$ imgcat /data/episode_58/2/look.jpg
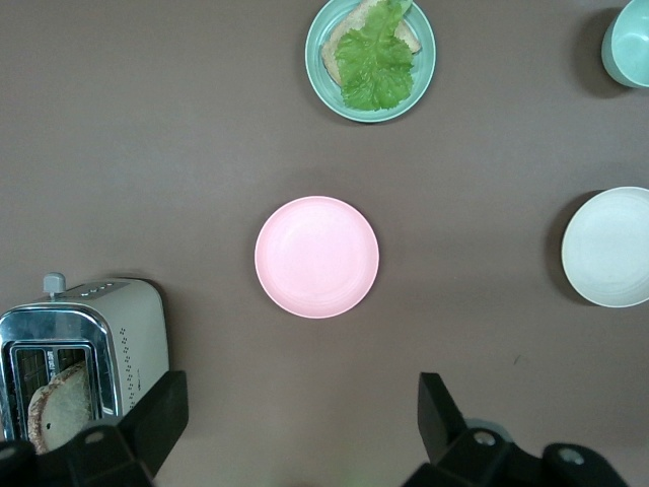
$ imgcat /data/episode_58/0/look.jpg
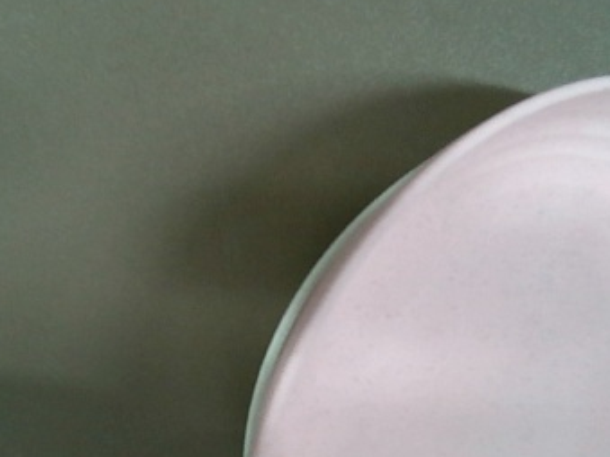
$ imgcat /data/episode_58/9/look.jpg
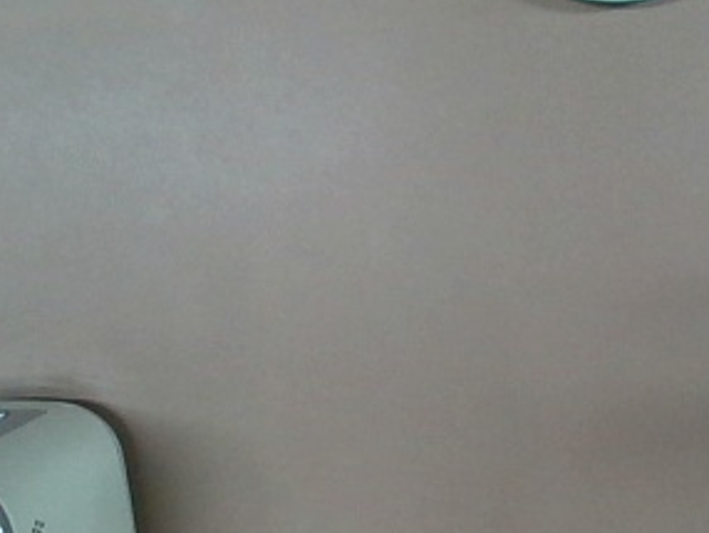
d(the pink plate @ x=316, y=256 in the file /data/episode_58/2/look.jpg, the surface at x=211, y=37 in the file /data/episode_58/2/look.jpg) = 382 millimetres.
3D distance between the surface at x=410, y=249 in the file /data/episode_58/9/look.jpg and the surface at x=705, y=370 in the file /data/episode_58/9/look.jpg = 218 millimetres.
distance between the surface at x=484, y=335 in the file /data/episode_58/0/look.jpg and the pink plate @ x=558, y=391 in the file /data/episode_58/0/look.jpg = 33 millimetres.
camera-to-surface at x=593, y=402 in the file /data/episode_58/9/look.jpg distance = 642 millimetres.
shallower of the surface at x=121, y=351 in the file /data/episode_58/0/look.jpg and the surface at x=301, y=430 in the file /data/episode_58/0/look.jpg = The surface at x=301, y=430 in the file /data/episode_58/0/look.jpg.
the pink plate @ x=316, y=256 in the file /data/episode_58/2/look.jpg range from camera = 652 millimetres.
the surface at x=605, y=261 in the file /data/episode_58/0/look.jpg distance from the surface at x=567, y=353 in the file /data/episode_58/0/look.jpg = 28 millimetres.
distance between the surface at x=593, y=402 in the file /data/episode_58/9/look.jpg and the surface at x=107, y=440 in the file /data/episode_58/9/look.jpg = 329 millimetres.
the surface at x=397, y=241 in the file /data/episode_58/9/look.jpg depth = 651 millimetres.
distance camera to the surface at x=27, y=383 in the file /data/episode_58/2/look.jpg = 513 millimetres.
